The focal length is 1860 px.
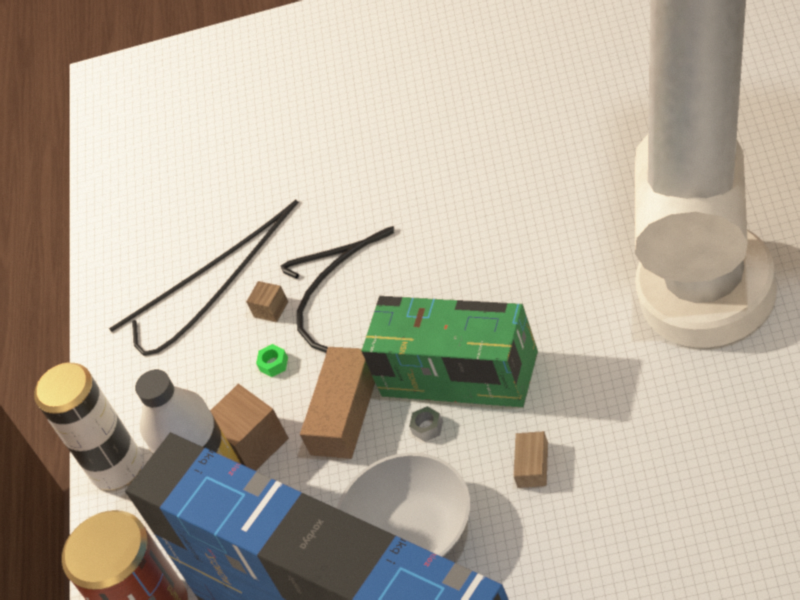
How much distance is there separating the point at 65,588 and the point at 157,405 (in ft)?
3.81

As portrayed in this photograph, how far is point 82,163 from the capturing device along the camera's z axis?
1.98m

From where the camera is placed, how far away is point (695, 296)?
63.51 inches

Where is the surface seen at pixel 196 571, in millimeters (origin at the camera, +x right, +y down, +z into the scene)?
(-164, 219, 1501)

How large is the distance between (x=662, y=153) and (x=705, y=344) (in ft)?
0.71

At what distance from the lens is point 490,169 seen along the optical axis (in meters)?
1.83

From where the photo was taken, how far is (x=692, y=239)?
1.53 metres

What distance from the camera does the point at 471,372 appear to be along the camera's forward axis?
1616 mm

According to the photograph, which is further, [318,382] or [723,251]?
[318,382]

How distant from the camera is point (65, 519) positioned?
8.838 ft

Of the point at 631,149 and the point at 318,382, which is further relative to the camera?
the point at 631,149

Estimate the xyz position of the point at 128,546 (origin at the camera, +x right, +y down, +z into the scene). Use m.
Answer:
(-0.221, 0.201, 1.519)

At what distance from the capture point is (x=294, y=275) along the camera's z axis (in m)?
1.80

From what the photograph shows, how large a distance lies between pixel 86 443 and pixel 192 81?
0.53 metres

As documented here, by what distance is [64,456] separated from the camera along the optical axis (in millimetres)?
2766

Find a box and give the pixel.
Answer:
(338, 404)

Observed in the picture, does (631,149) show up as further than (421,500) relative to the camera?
Yes

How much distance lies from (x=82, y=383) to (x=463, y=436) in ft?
1.10
